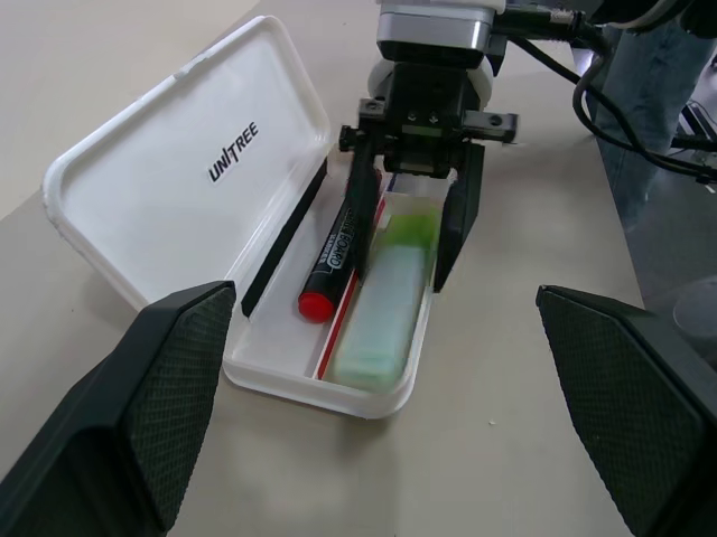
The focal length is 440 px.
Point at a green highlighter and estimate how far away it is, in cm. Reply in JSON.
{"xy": [370, 360], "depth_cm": 18.7}
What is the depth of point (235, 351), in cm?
21.4
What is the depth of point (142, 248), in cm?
18.1
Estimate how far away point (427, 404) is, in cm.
18.7
